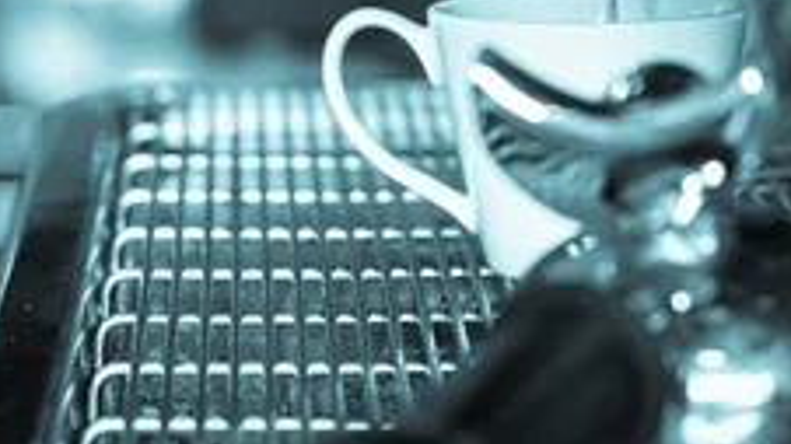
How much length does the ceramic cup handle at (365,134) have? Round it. 5 centimetres
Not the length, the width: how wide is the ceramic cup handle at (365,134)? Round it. 2 centimetres
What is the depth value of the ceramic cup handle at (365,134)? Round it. 80 centimetres
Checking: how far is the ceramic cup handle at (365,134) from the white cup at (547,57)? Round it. 7 centimetres
